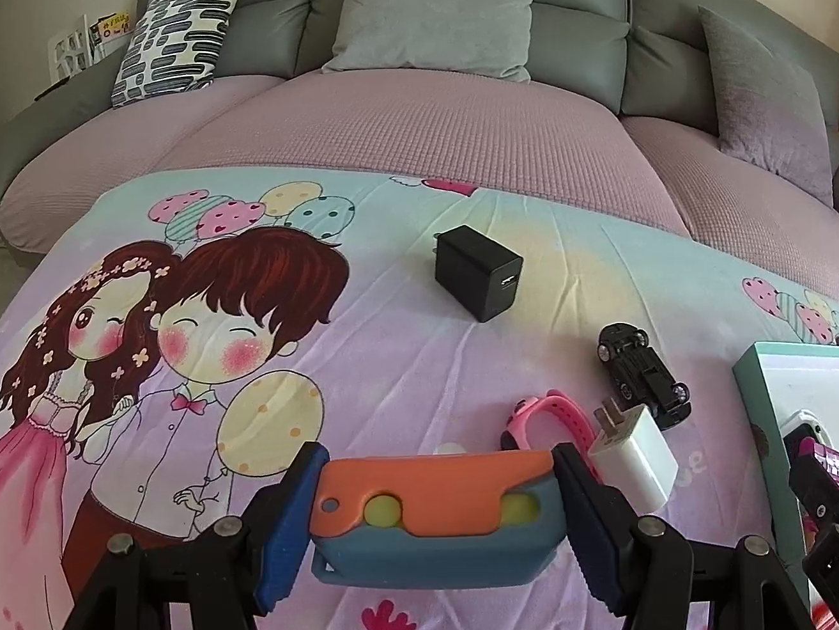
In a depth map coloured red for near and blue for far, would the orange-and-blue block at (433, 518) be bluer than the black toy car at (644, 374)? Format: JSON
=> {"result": "no"}
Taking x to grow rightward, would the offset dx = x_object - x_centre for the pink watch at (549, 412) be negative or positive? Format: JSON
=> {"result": "positive"}
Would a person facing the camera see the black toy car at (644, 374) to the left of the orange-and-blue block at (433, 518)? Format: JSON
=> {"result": "yes"}
